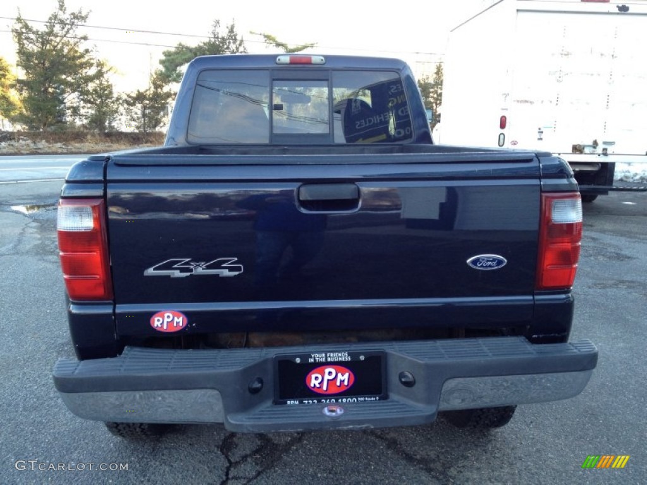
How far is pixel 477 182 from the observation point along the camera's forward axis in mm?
1978

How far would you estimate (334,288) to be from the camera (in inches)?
79.9

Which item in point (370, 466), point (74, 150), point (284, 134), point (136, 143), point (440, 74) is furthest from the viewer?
point (440, 74)

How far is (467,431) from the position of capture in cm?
275

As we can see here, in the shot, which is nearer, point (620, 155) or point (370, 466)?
point (370, 466)

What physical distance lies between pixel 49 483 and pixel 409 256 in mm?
2025

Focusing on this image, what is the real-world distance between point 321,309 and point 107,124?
3966 centimetres

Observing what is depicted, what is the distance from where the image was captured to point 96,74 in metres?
35.7

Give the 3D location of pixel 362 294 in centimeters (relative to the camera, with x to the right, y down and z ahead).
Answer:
(16, 22, 205)

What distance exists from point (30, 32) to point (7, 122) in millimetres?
9082

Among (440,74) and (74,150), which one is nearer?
(74,150)

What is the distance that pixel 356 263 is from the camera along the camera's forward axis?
6.59 feet

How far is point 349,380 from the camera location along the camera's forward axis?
6.75 feet

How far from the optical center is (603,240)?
745 centimetres

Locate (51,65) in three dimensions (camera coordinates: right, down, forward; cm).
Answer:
(-1837, -1193, 3325)

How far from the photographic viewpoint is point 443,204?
1.98 metres

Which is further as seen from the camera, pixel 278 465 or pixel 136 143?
pixel 136 143

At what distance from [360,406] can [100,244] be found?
4.00 ft

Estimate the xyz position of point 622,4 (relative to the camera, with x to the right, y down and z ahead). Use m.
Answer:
(5.06, -4.04, 8.34)

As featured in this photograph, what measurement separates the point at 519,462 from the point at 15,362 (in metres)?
3.44

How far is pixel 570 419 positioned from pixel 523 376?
3.90 ft

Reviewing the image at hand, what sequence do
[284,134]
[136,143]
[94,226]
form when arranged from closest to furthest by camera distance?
[94,226] → [284,134] → [136,143]

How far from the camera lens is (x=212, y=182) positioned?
1916 millimetres
